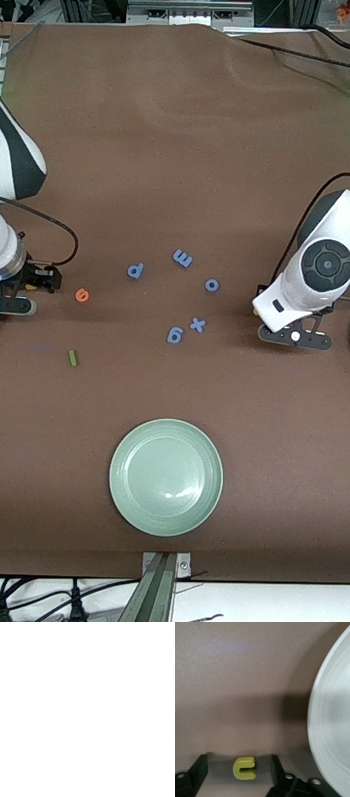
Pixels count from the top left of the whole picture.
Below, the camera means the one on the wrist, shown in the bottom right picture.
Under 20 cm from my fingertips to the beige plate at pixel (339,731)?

Yep

